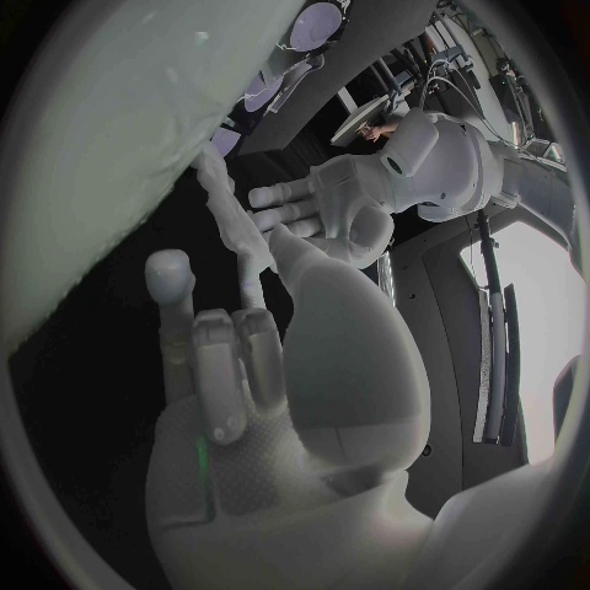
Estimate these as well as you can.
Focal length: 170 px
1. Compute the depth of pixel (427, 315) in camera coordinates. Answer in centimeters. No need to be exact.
146
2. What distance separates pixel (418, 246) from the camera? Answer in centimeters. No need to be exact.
213
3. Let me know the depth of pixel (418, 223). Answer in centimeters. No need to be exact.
217
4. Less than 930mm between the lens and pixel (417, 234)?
no
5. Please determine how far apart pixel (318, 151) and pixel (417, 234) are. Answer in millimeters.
1981
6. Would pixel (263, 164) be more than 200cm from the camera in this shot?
no
